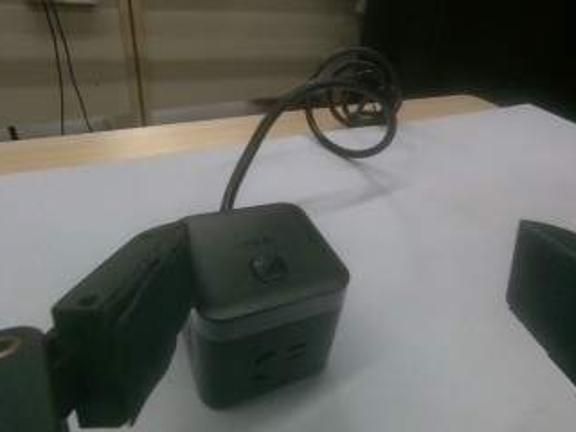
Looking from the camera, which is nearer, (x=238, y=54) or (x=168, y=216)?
(x=168, y=216)

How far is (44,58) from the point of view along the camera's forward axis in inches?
45.47

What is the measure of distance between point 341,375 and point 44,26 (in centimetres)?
131.1

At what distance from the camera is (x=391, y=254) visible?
0.251 m

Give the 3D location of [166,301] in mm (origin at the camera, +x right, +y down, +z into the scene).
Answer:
(-25, 18, 84)

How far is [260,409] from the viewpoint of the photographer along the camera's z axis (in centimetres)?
16.3

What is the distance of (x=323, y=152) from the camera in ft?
1.161

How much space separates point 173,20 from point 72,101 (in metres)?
0.409

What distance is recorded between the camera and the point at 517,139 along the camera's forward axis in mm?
436

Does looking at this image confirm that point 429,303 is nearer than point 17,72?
Yes

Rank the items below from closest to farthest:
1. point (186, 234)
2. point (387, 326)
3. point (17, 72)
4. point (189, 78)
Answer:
1. point (186, 234)
2. point (387, 326)
3. point (17, 72)
4. point (189, 78)

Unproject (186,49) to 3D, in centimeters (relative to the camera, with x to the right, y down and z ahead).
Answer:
(-34.4, -56.7, 135.2)

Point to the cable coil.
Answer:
[355,99]

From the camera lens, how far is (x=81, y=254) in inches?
8.88

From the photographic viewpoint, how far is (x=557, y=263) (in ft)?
0.252

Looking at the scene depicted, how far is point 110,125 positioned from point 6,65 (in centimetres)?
31.5

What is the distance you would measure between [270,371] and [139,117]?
1386mm

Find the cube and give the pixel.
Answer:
(265, 297)

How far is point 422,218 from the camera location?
28.7cm
